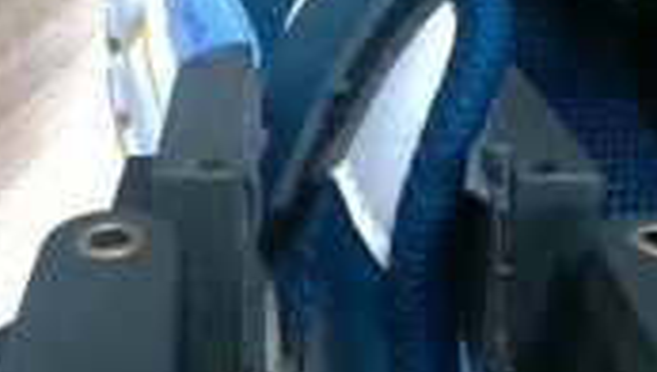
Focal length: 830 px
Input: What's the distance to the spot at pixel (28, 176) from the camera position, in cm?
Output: 15.6 centimeters.
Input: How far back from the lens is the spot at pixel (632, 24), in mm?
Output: 111 millimeters.
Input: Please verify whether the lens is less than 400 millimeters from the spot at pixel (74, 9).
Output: Yep.
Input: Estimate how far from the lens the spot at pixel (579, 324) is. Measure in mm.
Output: 78 millimeters.
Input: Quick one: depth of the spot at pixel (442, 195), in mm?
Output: 79 millimeters.
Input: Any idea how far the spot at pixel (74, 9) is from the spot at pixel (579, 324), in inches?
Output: 5.2 inches.
